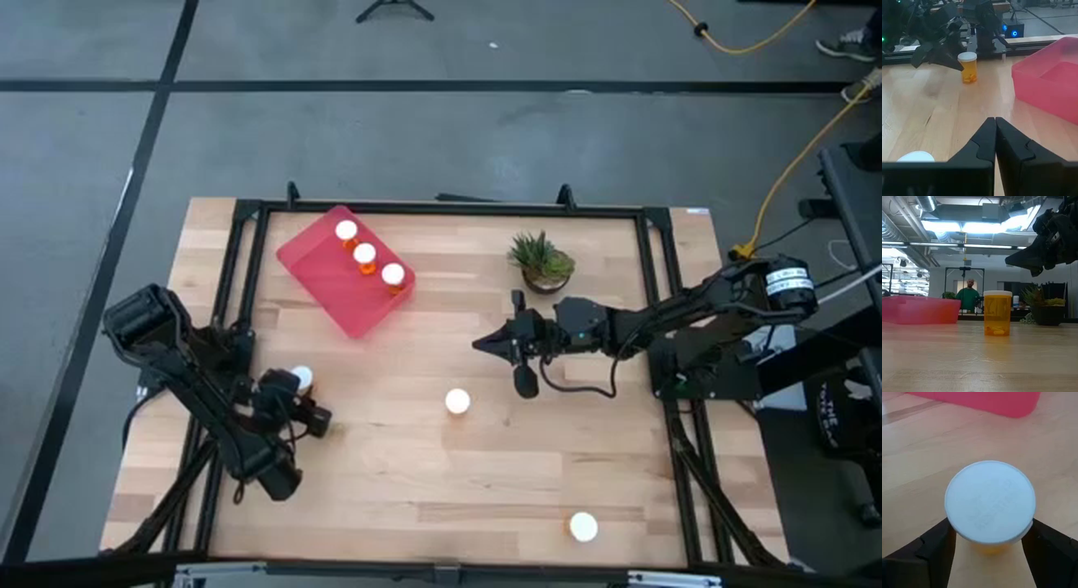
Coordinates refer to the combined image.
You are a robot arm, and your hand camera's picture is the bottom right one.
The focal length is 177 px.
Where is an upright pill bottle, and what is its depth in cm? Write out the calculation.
Position in the image: (989, 503)
Endpoints: (959, 472), (1023, 535)
Size in pixels = √((1023 − 959)² + (535 − 472)²) = 90 px
Actual size ≈ 4.2 cm
Distance = focal length × actual size / size in pixels = 177 × 4.2 / 90 = 8.3 cm
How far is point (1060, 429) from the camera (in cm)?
18.0
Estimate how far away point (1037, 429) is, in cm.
18.3
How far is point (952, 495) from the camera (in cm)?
8.4
